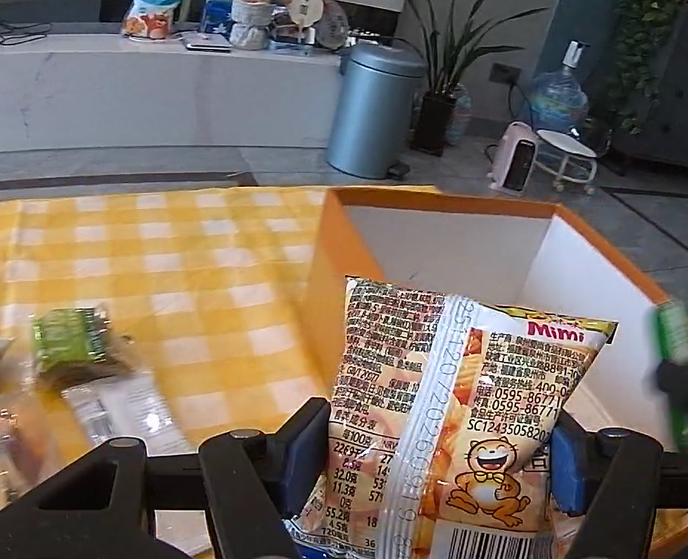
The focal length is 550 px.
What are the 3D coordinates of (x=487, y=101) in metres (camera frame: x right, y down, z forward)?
(0.602, -0.771, 2.237)

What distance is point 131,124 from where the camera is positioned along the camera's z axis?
1.50 metres

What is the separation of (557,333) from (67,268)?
15.57 inches

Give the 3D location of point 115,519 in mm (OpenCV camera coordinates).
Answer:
(-34, 34, 70)

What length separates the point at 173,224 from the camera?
492mm

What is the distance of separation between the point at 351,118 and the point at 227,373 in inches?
54.42

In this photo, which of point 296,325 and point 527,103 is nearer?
point 296,325

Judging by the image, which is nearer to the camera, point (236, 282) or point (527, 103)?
point (236, 282)

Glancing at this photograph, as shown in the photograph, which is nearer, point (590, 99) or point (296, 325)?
point (296, 325)

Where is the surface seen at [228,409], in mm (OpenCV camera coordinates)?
(-73, 79, 330)

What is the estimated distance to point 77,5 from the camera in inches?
56.72

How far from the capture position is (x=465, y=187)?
70.22 inches

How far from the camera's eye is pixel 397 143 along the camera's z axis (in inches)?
65.78

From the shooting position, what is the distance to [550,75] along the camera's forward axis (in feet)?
7.08

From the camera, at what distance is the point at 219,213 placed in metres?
0.52

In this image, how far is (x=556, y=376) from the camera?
0.12m

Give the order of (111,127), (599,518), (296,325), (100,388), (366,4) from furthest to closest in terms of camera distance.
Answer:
(366,4) > (111,127) > (296,325) > (100,388) > (599,518)

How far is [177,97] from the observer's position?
1515 millimetres

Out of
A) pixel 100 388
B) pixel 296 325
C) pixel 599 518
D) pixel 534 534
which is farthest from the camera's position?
pixel 296 325

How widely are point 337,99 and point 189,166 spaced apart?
1.761ft

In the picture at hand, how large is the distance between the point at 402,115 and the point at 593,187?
99.3 cm

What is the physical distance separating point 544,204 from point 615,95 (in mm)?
2338

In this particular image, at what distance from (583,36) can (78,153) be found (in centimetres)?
211.5
